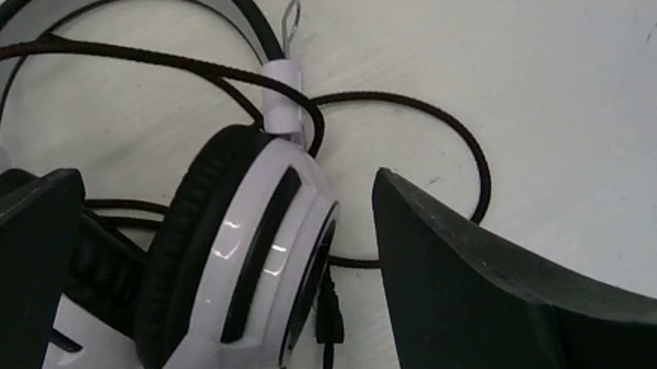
With a gradient filter shading the upper part of the frame, which of the grey-and-white headphones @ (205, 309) or the ear cup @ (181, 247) receives heavier shading?
=> the ear cup
Which way should the gripper drift, left or right, to bump into the ear cup?
=> left
Is the grey-and-white headphones closer to the image's right edge than to its left edge?
=> no
